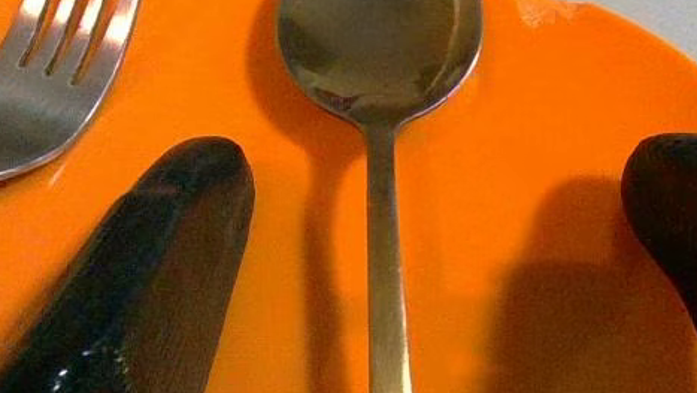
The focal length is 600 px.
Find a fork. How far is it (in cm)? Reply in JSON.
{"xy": [44, 84], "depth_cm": 11.4}
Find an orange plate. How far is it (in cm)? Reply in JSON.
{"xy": [564, 366], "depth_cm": 9.1}
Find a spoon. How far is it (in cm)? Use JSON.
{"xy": [381, 15], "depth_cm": 11.7}
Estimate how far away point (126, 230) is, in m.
0.070
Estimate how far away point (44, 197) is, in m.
0.107
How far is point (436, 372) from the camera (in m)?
0.091
